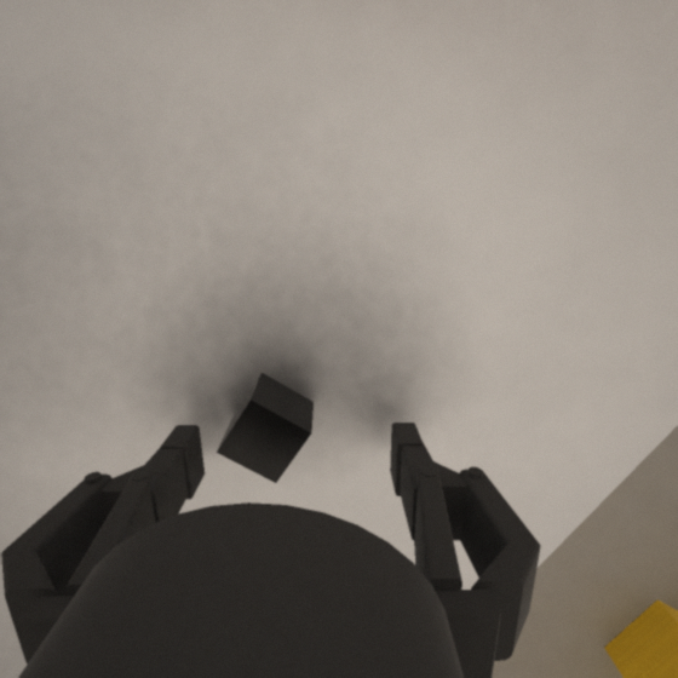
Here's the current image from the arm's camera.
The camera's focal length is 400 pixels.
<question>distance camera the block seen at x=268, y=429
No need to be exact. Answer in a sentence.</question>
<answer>Looking through the camera, the block seen at x=268, y=429 is about 0.15 m away.</answer>
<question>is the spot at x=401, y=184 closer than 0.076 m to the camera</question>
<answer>no</answer>
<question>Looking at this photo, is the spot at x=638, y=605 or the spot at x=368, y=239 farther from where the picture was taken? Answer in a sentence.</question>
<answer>Of the spot at x=638, y=605 and the spot at x=368, y=239, the one sitting further away is the spot at x=638, y=605.</answer>
